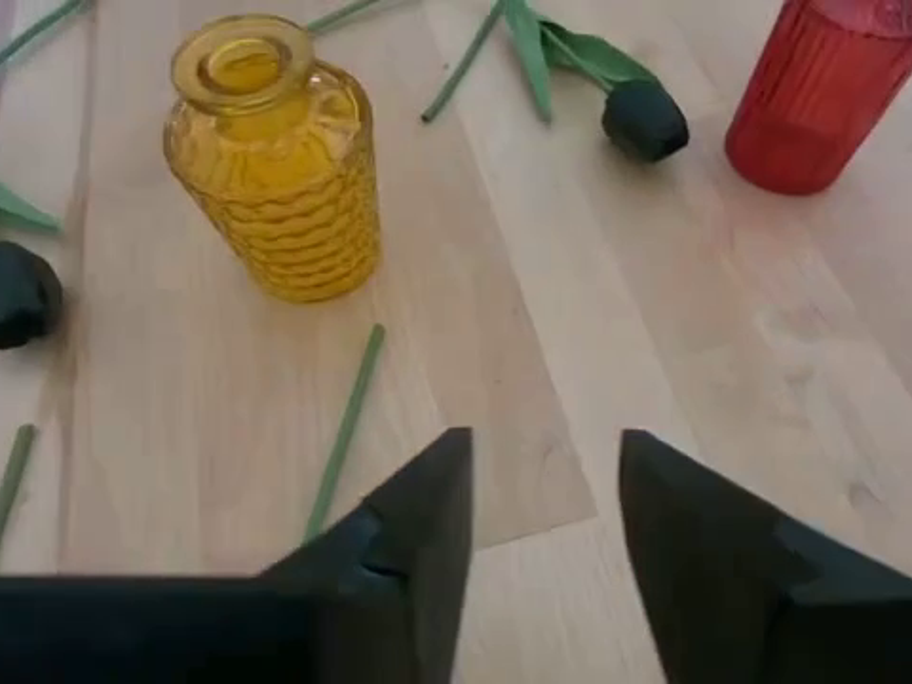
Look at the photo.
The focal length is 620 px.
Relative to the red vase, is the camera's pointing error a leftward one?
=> yes
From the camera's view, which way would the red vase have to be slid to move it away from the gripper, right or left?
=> right
